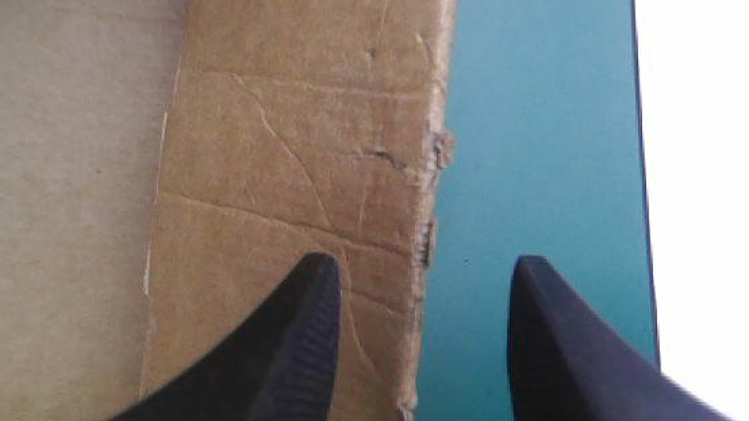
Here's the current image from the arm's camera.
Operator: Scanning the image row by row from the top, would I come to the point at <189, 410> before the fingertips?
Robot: no
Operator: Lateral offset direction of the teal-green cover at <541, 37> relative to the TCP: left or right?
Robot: right
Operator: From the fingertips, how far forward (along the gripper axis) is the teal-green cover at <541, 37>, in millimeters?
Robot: roughly 142mm
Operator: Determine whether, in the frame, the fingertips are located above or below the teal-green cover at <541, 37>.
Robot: below
